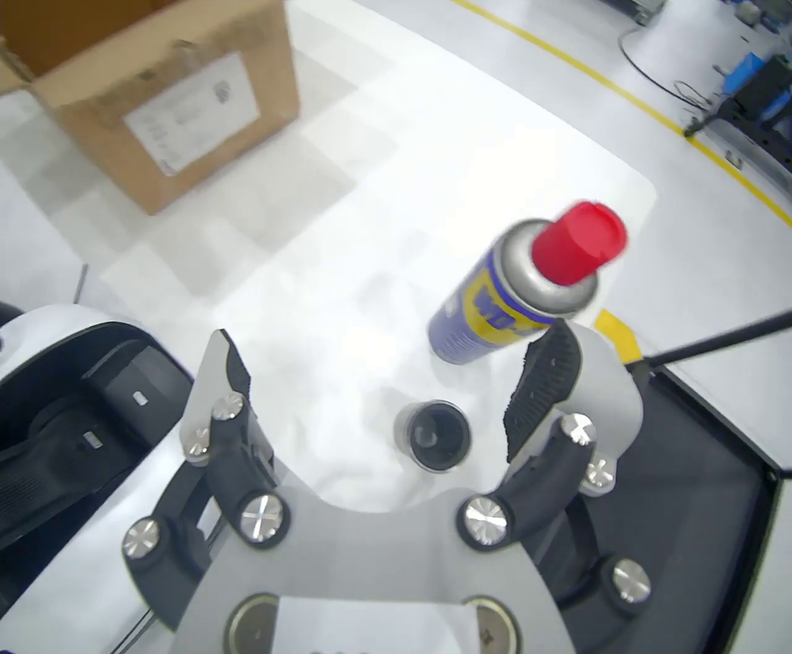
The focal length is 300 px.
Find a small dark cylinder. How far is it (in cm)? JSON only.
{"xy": [437, 433], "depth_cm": 24.1}
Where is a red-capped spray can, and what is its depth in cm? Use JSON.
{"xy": [495, 299], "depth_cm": 17.1}
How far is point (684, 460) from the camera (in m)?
0.495
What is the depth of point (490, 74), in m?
1.502
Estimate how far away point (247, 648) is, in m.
0.043
